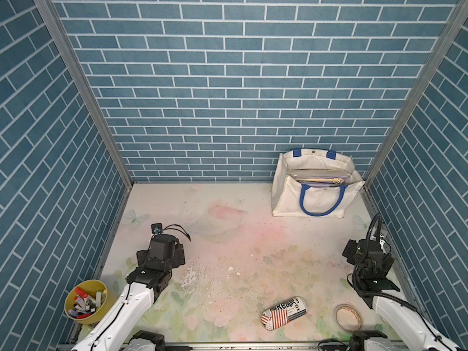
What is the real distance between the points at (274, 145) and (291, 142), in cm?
7.3
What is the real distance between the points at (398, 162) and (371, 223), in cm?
56.4
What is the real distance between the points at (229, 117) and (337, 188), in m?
0.501
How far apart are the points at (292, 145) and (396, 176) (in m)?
0.455
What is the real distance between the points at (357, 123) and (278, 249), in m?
0.613
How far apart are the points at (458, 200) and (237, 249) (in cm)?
73.9
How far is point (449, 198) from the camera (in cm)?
78.7
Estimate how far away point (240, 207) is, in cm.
114.9
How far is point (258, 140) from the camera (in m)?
1.084
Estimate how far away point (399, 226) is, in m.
1.031
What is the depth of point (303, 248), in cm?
100.1
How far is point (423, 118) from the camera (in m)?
0.897
